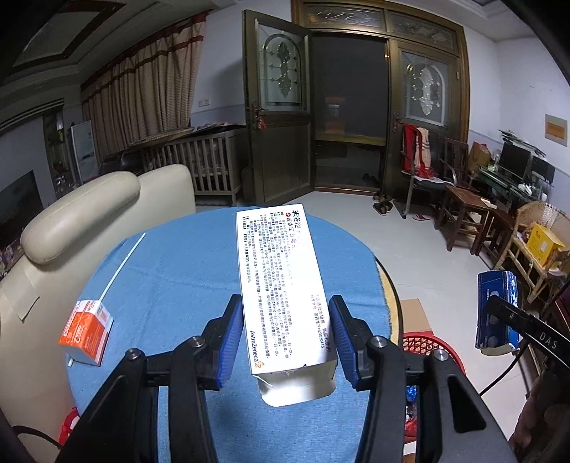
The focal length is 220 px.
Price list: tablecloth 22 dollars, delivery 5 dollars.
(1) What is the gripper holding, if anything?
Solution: A long white box with printed text
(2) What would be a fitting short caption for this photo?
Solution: Gripper lifting a white box indoors
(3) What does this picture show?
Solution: A gripper with two blue-padded fingers holds a white printed box over a blue-covered round table in a living room with a dark double door standing partly open.
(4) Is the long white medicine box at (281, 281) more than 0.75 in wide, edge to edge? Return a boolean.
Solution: true
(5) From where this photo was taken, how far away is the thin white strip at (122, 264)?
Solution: about 21.2 in
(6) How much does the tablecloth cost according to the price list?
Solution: The tablecloth costs 22 dollars.
